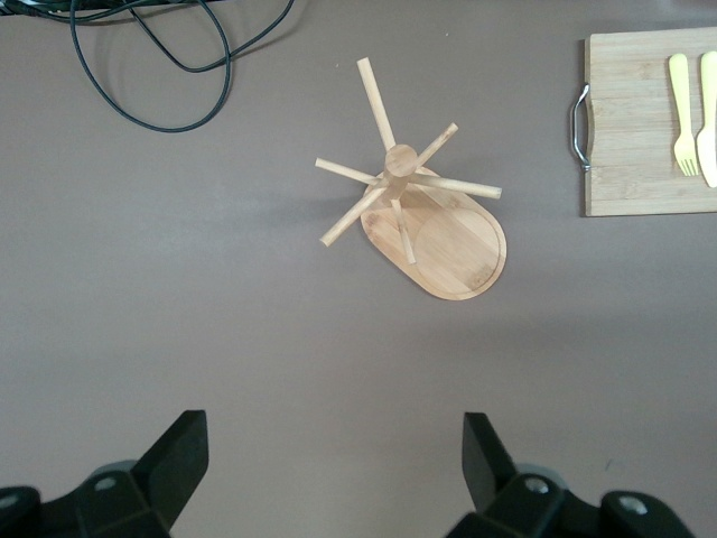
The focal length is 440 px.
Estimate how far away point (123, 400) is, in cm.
64.3
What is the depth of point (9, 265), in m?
0.632
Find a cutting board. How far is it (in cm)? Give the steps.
Pixel: (633, 178)
Endpoints: (650, 31), (650, 213)
Size in pixels = 213 - 31 = 182 px
Actual size: about 23.8 cm
Distance from the camera = focal length * actual size / size in pixels = 440 * 23.8 / 182 = 57.5 cm
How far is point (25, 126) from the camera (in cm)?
61.8
